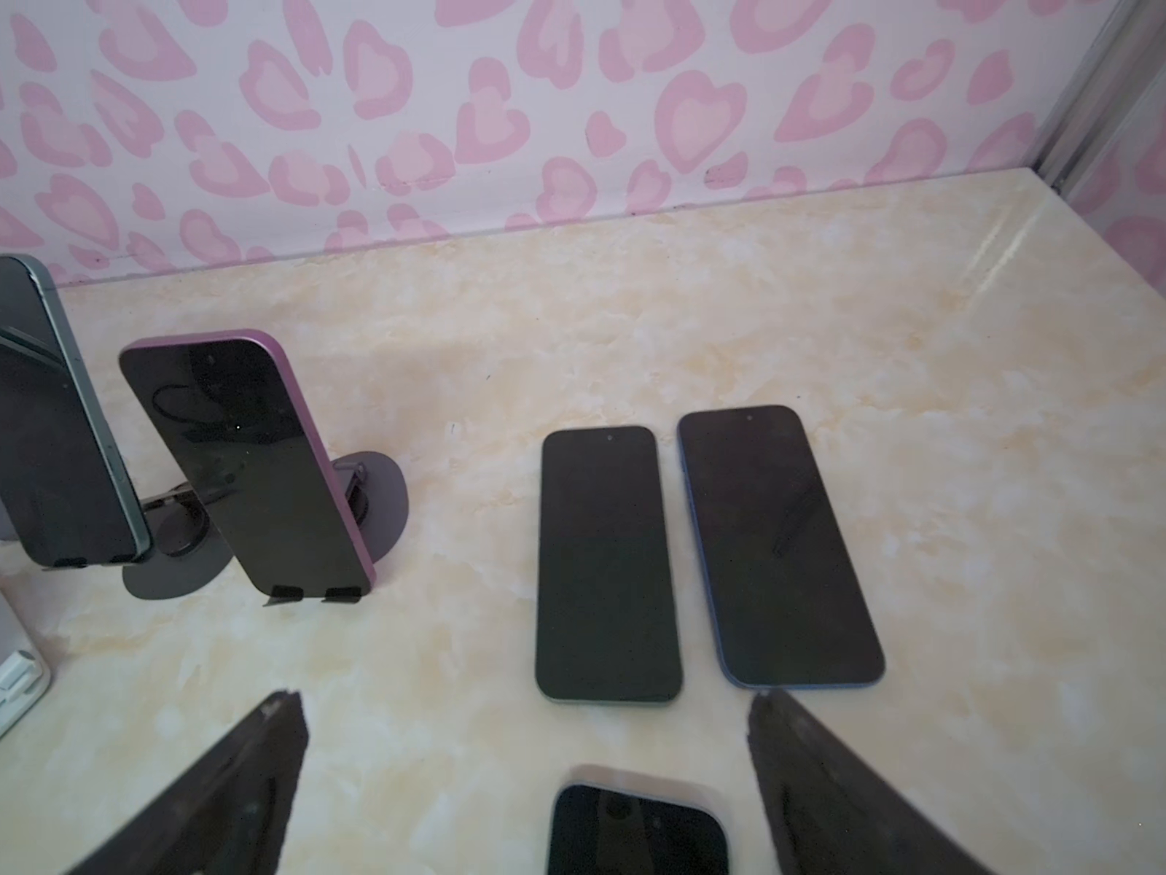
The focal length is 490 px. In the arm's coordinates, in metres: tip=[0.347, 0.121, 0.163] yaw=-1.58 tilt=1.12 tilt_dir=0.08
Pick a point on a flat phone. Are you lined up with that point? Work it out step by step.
Flat phone: pixel (637, 830)
Going straight down, the gripper lands at: (576, 783)
Offset right in the image ~ 0.023 m
Offset up in the image ~ -0.016 m
Image right, in the arm's axes = (cos(yaw), sin(yaw)) = (cos(-1.58), sin(-1.58)) = (-0.009, -1.000)
Image up, in the arm's axes = (-sin(yaw), cos(yaw)) = (1.000, -0.009)
Move = offset right * image right + offset up * image up = 0.023 * (-0.009, -1.000) + (-0.016) * (1.000, -0.009) = (-0.016, -0.023) m
New position = tip + move = (0.347, 0.121) + (-0.016, -0.023) = (0.331, 0.098) m
Distance to move = sqrt((-0.016)**2 + (-0.023)**2) = 0.028 m
Lined up (within 0.02 m)? 0.028 >= 0.02, so no
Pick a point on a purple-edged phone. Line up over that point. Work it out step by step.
Purple-edged phone: pixel (251, 461)
Going straight down, the gripper lands at: (576, 783)
Offset right in the image ~ -0.133 m
Offset up in the image ~ 0.111 m
Image right, in the arm's axes = (cos(yaw), sin(yaw)) = (cos(-1.58), sin(-1.58)) = (-0.009, -1.000)
Image up, in the arm's axes = (-sin(yaw), cos(yaw)) = (1.000, -0.009)
Move = offset right * image right + offset up * image up = -0.133 * (-0.009, -1.000) + 0.111 * (1.000, -0.009) = (0.112, 0.132) m
New position = tip + move = (0.347, 0.121) + (0.112, 0.132) = (0.459, 0.253) m
Distance to move = sqrt(0.112**2 + 0.132**2) = 0.173 m
Lined up to begin with (within 0.02 m)? 0.173 >= 0.02, so no
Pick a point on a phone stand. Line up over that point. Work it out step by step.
Phone stand: pixel (382, 493)
Going straight down, the gripper lands at: (576, 783)
Offset right in the image ~ -0.114 m
Offset up in the image ~ 0.149 m
Image right, in the arm's axes = (cos(yaw), sin(yaw)) = (cos(-1.58), sin(-1.58)) = (-0.009, -1.000)
Image up, in the arm's axes = (-sin(yaw), cos(yaw)) = (1.000, -0.009)
Move = offset right * image right + offset up * image up = -0.114 * (-0.009, -1.000) + 0.149 * (1.000, -0.009) = (0.150, 0.113) m
New position = tip + move = (0.347, 0.121) + (0.150, 0.113) = (0.497, 0.234) m
Distance to move = sqrt(0.150**2 + 0.113**2) = 0.188 m
Lined up to begin with (within 0.02 m)? 0.188 >= 0.02, so no
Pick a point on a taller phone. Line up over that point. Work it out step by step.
Taller phone: pixel (23, 416)
Going straight down, the gripper lands at: (576, 783)
Offset right in the image ~ -0.252 m
Offset up in the image ~ 0.138 m
Image right, in the arm's axes = (cos(yaw), sin(yaw)) = (cos(-1.58), sin(-1.58)) = (-0.009, -1.000)
Image up, in the arm's axes = (-sin(yaw), cos(yaw)) = (1.000, -0.009)
Move = offset right * image right + offset up * image up = -0.252 * (-0.009, -1.000) + 0.138 * (1.000, -0.009) = (0.140, 0.251) m
New position = tip + move = (0.347, 0.121) + (0.140, 0.251) = (0.487, 0.372) m
Distance to move = sqrt(0.140**2 + 0.251**2) = 0.287 m
Lined up to begin with (within 0.02 m)? 0.287 >= 0.02, so no
